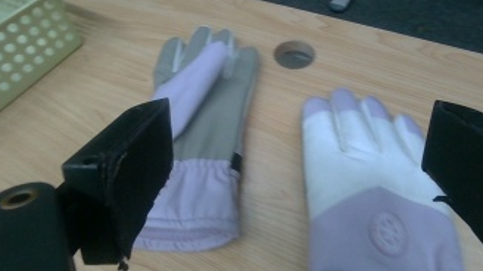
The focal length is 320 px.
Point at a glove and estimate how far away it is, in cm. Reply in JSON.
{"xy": [192, 224], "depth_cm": 23.4}
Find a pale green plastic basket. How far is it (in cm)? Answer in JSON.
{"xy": [15, 34], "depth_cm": 32.9}
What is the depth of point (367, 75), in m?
0.36
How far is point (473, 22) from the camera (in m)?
1.35
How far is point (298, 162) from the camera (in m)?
0.29
